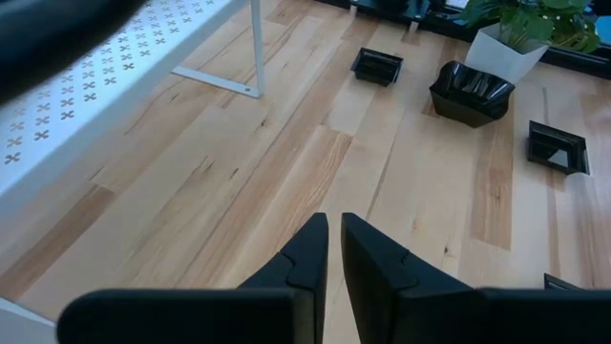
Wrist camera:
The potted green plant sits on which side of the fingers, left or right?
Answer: right
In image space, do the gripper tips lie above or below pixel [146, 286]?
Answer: above
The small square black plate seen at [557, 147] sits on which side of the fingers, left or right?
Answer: right
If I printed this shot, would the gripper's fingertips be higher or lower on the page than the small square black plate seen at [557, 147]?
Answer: lower
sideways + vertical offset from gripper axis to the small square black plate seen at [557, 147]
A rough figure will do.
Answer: right: 28 cm / down: 4 cm
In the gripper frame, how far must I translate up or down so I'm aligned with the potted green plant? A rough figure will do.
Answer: up: 10 cm
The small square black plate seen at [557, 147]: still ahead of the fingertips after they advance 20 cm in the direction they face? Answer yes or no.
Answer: yes
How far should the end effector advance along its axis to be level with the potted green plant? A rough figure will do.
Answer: 29 cm
